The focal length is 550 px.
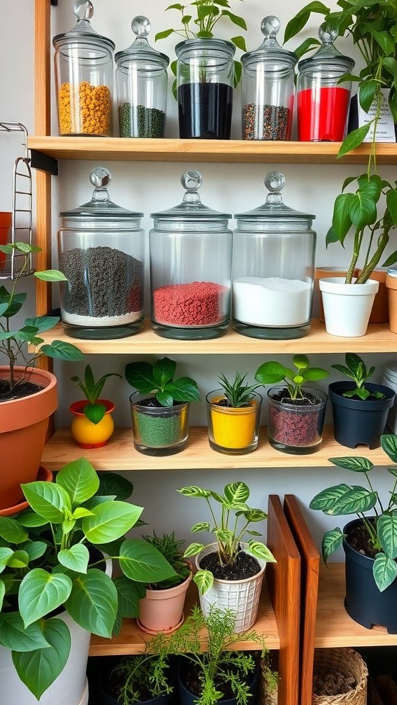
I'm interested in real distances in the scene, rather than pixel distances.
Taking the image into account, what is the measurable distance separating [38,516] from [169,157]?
813 millimetres

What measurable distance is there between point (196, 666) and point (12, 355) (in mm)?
867

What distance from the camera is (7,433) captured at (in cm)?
101

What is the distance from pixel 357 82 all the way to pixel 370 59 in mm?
55

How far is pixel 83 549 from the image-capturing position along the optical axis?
3.18ft

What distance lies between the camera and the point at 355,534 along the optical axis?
4.49ft

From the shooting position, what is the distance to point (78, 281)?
1.17 metres

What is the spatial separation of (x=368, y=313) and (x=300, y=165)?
16.5 inches

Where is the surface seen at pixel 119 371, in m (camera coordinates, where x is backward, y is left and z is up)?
(-1.43, 0.20, -0.05)

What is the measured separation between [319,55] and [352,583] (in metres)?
1.18

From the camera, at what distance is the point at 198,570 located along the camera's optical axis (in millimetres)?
1333

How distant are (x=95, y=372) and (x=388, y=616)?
91cm

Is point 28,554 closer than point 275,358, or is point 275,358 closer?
point 28,554

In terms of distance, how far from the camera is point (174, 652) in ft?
4.01

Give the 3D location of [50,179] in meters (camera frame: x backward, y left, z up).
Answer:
(-1.30, 0.35, 0.41)

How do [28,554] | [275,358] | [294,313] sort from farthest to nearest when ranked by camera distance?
[275,358]
[294,313]
[28,554]

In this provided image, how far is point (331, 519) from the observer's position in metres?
1.58

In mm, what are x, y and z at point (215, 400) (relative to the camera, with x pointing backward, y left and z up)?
(-1344, -41, -115)

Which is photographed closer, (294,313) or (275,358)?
(294,313)

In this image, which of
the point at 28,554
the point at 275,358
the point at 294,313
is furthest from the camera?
the point at 275,358

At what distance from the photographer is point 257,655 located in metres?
1.48

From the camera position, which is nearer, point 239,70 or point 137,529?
point 239,70

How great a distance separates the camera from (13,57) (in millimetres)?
1266
